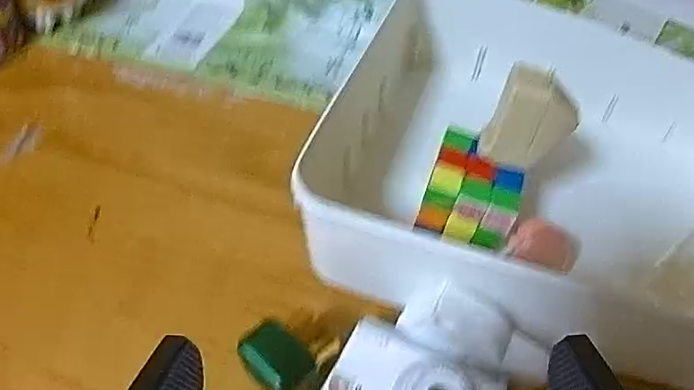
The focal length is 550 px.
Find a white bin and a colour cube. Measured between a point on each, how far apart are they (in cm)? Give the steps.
White bin: pixel (669, 155), depth ≈ 42.6 cm
Colour cube: pixel (475, 195), depth ≈ 30.6 cm
Offset in the image plane ≈ 20.4 cm
Depth offset = 42.6 - 30.6 = 12.0 cm
Distance = sqrt(offset in the image plane^2 + depth offset^2) = sqrt(20.4^2 + 12.0^2) = 23.7 cm
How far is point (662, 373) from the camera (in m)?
0.281
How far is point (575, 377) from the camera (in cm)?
9.8
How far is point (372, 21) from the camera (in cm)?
47.1
